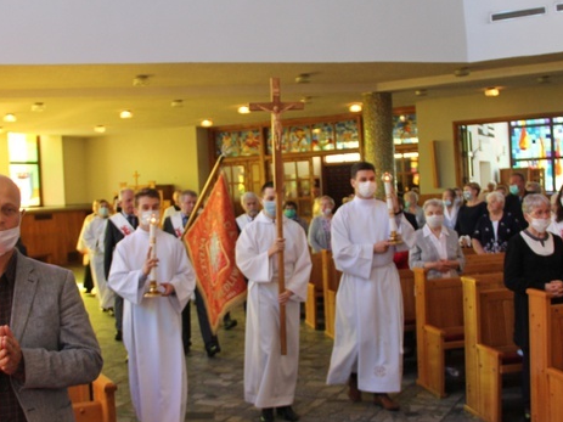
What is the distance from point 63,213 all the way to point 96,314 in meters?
8.48

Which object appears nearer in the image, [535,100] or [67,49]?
[67,49]

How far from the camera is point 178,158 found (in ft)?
63.5

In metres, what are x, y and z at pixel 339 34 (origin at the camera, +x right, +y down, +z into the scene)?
(0.77, -2.33, 10.20)

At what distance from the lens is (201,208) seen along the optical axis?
6.22 m

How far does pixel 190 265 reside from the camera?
5.48 m

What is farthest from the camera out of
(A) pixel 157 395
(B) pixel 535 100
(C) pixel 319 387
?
(B) pixel 535 100

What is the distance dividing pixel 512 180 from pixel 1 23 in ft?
26.8

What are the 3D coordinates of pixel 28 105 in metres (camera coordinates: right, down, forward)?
(-4.39, -1.84, 13.16)

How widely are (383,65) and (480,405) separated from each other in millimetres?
6194

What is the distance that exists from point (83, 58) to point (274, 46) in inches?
95.8

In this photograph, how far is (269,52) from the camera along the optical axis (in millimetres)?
9935

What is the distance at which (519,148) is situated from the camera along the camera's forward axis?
15.0 meters

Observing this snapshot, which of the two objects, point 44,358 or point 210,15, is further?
point 210,15

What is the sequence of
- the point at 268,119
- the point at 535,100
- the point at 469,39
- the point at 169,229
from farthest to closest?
the point at 268,119 → the point at 535,100 → the point at 469,39 → the point at 169,229

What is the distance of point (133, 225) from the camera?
8.53 meters

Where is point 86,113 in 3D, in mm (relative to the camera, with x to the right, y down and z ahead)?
(-3806, -1903, 14871)

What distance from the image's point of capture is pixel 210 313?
6159 mm

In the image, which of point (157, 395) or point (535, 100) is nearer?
point (157, 395)

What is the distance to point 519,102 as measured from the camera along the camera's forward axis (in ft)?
48.4

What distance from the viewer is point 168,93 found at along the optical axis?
487 inches

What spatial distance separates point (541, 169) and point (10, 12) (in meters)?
10.1

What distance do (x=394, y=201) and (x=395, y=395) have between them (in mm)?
1613
